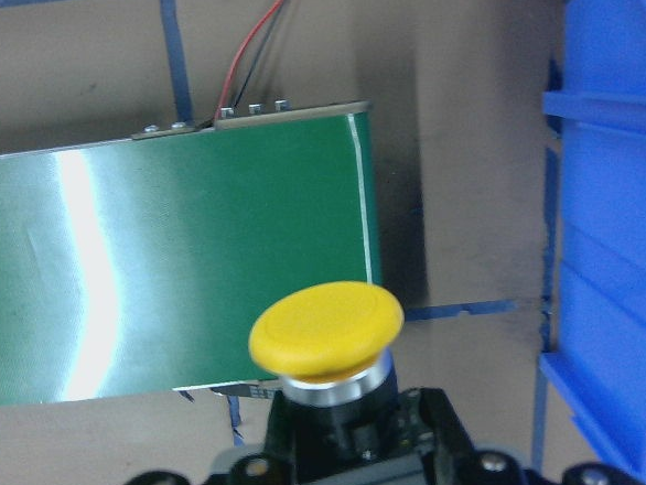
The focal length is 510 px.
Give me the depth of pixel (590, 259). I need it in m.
0.315 m
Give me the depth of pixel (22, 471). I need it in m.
0.418 m
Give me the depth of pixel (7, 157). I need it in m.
0.270 m
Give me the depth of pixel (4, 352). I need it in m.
0.305 m
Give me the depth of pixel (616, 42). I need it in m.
0.250 m
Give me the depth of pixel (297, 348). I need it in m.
0.130 m
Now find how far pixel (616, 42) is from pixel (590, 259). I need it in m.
0.128 m
